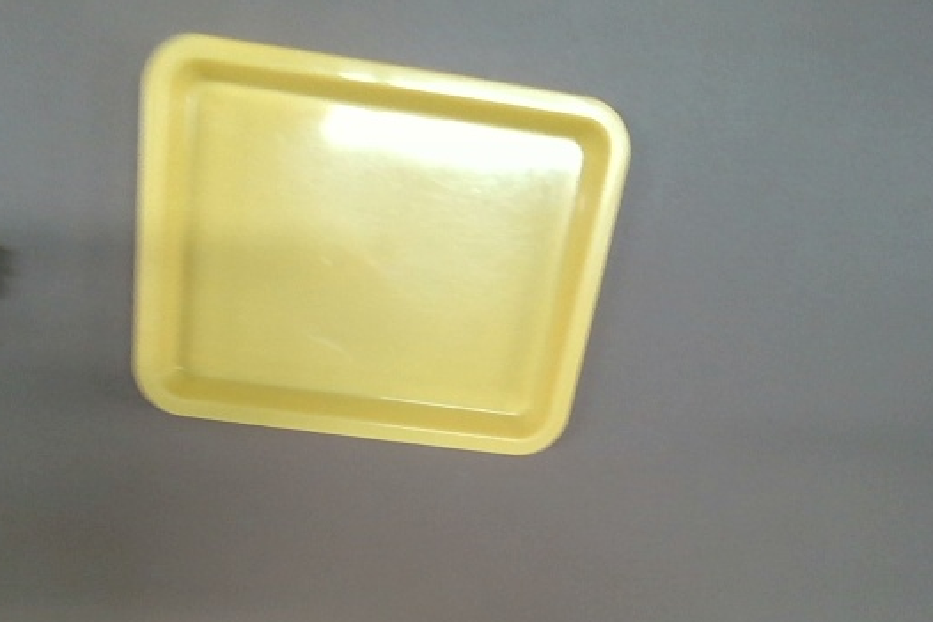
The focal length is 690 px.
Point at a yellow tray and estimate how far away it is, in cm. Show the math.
Pixel: (375, 240)
Edges: (139, 217), (599, 287)
Apparent size = √((599 - 139)² + (287 - 217)²) = 465 px
Real size ≈ 33.2 cm
Distance = focal length · real size / apparent size = 690 · 33.2 / 465 = 49.3 cm
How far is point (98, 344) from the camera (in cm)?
53.4
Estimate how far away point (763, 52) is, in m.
0.480
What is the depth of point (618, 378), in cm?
55.3
